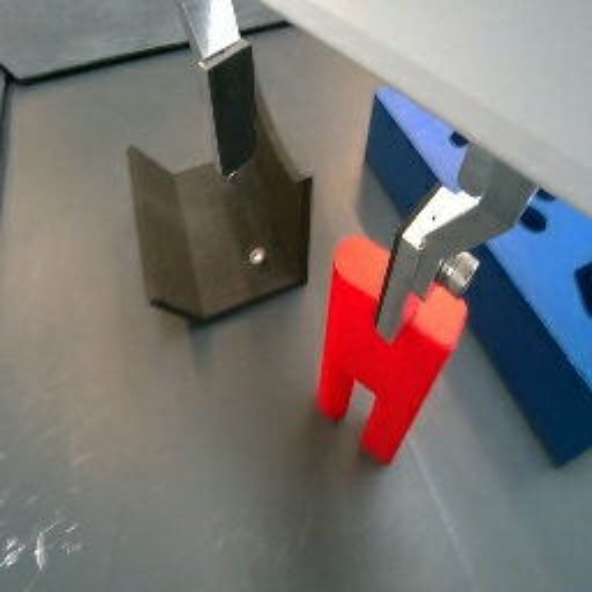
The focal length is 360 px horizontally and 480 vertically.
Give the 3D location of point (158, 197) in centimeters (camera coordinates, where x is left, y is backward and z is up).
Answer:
(9.9, -27.2, 5.6)

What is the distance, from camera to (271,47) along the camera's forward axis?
418 mm

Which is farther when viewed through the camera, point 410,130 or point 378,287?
point 410,130

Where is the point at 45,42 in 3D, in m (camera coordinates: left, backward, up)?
(0.260, -0.381, 0.202)

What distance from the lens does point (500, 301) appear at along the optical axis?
217 mm

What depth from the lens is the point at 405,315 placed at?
5.26 inches

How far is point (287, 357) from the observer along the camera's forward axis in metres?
0.239

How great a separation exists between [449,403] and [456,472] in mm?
32

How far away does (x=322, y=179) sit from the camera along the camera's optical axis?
0.317 m

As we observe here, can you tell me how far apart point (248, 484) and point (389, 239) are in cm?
17.3

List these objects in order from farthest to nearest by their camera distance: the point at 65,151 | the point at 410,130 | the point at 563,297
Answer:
1. the point at 65,151
2. the point at 410,130
3. the point at 563,297

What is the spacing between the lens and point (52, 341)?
24.6cm

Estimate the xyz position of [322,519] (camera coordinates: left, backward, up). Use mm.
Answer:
(-18, -195, -91)

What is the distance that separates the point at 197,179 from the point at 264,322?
0.395ft

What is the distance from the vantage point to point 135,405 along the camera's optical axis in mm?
225

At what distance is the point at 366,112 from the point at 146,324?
0.849 ft

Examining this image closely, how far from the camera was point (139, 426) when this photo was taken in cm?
21.9

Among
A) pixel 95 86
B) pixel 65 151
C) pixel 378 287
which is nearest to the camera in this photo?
pixel 378 287

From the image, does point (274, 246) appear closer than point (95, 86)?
Yes

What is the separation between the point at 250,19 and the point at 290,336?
1.075 ft

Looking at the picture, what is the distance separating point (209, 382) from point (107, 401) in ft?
0.210

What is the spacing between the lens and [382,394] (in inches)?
6.74
